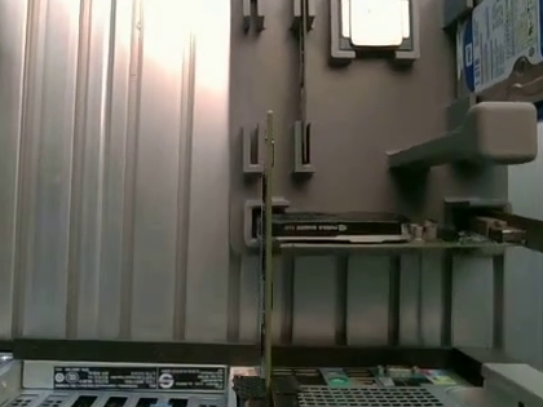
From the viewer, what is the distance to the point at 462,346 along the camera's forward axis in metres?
0.390

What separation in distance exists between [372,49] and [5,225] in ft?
0.980

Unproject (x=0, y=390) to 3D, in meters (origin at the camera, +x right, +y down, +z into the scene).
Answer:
(-0.171, 0.119, 0.312)

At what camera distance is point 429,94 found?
386mm

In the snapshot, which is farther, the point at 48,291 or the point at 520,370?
the point at 48,291

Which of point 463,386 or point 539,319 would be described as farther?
point 539,319

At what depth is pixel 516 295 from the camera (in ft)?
1.304

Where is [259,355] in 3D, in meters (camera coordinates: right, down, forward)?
(-0.009, 0.107, 0.359)

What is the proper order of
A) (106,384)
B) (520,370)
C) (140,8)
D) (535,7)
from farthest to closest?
(140,8) > (106,384) > (520,370) > (535,7)

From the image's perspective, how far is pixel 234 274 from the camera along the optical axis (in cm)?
37.7

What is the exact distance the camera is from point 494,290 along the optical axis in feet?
1.300

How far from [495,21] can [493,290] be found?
0.196m

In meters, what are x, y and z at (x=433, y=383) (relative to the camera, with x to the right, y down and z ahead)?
(0.105, 0.117, 0.339)

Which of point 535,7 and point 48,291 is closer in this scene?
point 535,7

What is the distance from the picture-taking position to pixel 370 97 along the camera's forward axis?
38.1 centimetres

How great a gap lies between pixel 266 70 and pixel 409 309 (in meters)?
0.208

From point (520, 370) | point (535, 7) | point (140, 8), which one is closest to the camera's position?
point (535, 7)

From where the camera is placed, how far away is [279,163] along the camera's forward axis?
0.372 m

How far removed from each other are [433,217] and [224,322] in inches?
6.79

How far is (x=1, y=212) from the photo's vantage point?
0.363m

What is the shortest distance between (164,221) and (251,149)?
3.29 inches

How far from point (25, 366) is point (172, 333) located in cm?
10.4

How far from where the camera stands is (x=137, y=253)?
370 millimetres
